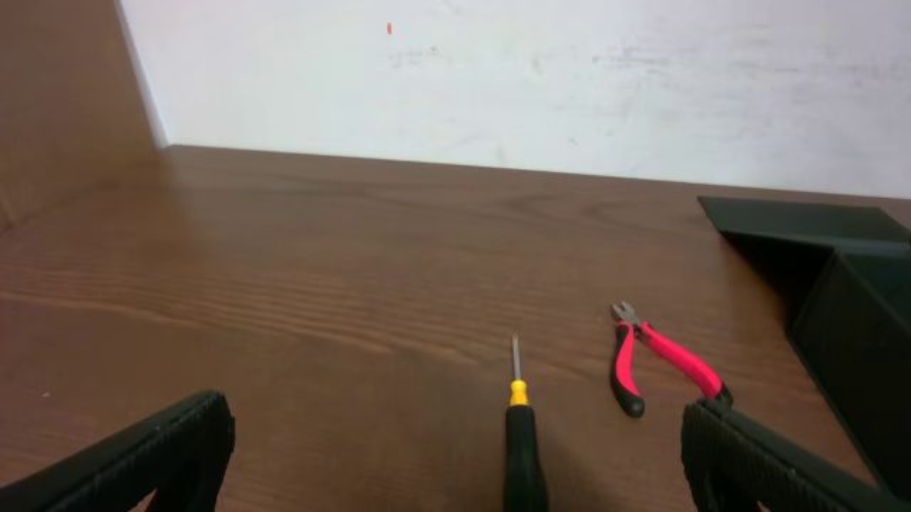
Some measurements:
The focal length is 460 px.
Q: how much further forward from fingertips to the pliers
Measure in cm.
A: 22.2 centimetres along the approach axis.
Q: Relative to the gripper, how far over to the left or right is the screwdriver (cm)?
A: 3.4 centimetres to the right to line up with the screwdriver.
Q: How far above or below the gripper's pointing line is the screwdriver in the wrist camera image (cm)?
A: Moving 14.4 centimetres down aligns it.
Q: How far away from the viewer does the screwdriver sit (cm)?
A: Around 24.1 centimetres.
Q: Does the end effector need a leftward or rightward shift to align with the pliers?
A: Going by the photo, right.
